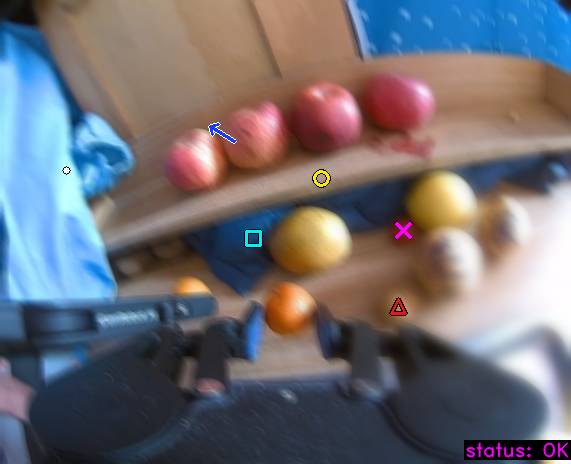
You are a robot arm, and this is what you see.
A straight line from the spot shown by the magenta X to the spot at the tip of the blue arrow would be 22.9 cm long.
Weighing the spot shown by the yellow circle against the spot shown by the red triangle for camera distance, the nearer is the spot shown by the red triangle.
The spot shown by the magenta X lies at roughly 21.8 cm from the camera.
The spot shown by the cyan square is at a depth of 23.7 cm.
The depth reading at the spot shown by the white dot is 21.8 cm.
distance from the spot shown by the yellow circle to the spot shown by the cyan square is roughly 8.0 cm
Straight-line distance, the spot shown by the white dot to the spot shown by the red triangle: 35.8 cm.
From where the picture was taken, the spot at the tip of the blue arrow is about 26.8 cm away.
